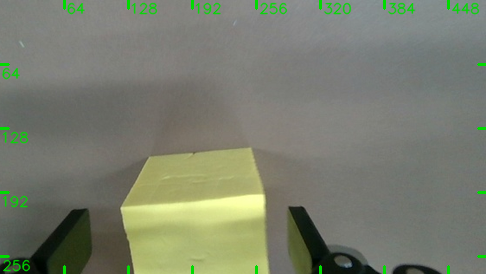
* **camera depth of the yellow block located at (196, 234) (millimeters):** 131
